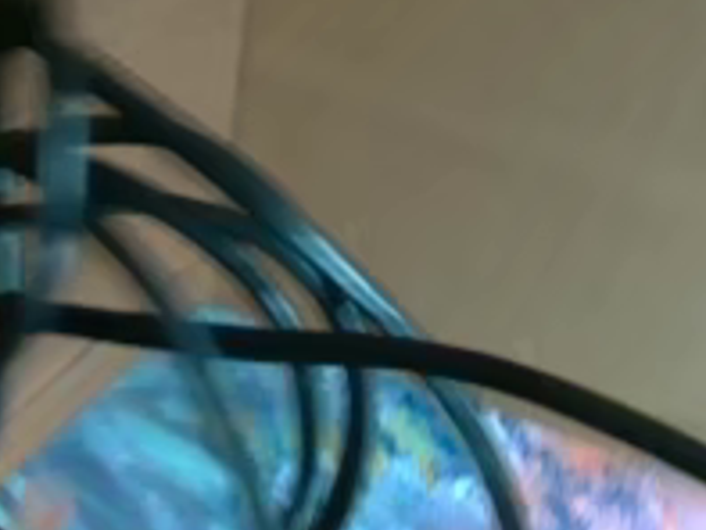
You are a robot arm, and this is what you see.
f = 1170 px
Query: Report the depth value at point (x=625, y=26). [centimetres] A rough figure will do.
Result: 77
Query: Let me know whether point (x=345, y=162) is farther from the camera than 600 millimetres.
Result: yes
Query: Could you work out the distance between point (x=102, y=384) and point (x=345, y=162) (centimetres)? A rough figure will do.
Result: 25
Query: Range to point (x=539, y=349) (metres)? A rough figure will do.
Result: 0.89
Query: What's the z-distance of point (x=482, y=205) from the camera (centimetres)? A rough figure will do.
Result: 86
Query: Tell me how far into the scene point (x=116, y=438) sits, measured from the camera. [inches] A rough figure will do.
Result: 44
